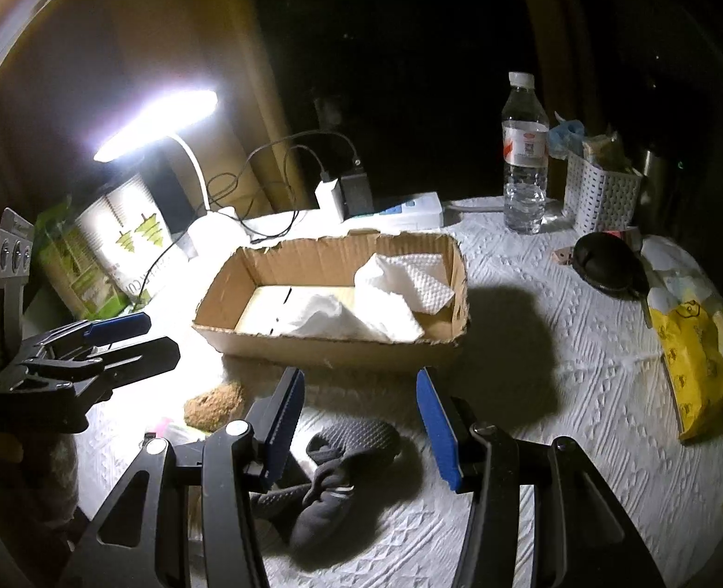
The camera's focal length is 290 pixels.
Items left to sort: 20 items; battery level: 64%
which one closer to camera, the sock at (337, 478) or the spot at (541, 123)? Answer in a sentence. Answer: The sock at (337, 478) is closer.
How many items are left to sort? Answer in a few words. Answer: 20 items
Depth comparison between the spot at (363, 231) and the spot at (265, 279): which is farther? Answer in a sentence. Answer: My answer is the spot at (265, 279).
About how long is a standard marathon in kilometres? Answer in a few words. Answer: About 42 kilometres
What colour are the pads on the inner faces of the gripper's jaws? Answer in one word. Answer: Blue
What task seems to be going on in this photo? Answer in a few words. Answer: Picking up items from the table
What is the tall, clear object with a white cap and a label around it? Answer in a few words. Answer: A plastic water bottle
